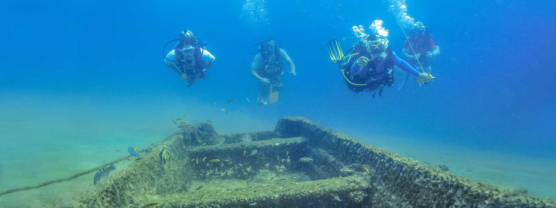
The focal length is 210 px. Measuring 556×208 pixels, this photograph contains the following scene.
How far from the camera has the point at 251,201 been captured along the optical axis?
215 centimetres

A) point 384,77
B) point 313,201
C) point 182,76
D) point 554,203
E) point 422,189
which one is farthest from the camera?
point 182,76

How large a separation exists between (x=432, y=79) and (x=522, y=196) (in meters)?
4.22

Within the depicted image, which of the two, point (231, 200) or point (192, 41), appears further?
point (192, 41)

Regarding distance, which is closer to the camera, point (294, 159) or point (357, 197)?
point (357, 197)

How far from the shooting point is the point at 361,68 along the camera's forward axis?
533 cm

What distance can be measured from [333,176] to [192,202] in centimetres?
215

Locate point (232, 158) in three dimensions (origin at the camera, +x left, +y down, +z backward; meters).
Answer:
(0.91, 1.11, -4.28)

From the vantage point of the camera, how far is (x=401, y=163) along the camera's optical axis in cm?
222

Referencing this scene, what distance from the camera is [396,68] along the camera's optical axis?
988cm

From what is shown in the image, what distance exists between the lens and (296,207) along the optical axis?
2256mm

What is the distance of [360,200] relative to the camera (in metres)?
2.40

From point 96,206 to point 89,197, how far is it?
0.33 ft

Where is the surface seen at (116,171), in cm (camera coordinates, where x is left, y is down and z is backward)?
(433, 182, -567)

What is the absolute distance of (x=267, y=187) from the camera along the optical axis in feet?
7.97

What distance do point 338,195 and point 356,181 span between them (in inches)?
13.0

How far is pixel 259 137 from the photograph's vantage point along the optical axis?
6.10 metres

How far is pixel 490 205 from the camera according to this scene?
1.43m

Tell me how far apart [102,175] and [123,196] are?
1619 mm

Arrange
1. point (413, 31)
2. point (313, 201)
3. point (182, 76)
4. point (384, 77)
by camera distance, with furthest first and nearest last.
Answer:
point (413, 31) → point (182, 76) → point (384, 77) → point (313, 201)

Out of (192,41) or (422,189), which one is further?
(192,41)

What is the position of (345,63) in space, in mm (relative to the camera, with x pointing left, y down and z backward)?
(-1998, -1180, -6227)

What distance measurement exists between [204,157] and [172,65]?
5.40m
